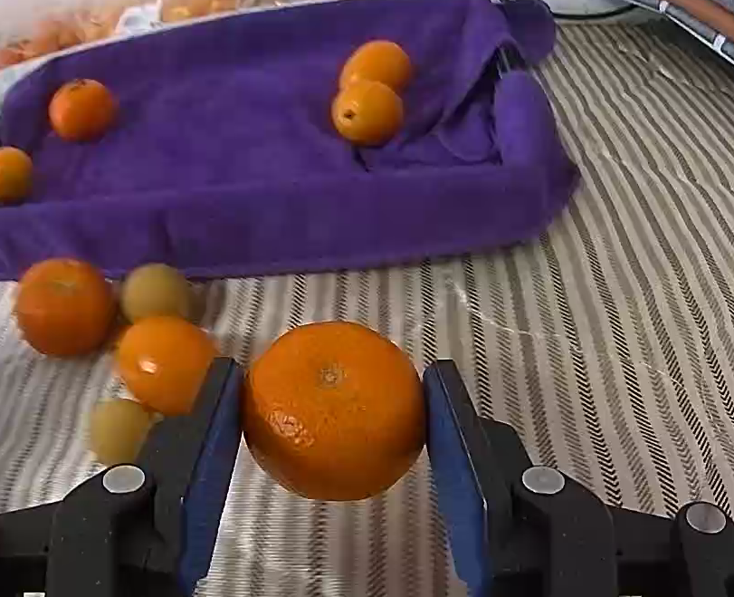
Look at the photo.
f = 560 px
- deeper of point <410, 271> and point <516, 11>: Point <516, 11>
- lens-to-point <251, 350> distance: 19.2 cm
- measured depth of point <296, 322>: 19.9 cm
- farther of point <633, 261> and point <697, 405>: Point <633, 261>
- depth to point <230, 386>: 10.5 cm
- point-to-point distance point <633, 261>–point <697, 405>: 6.3 cm
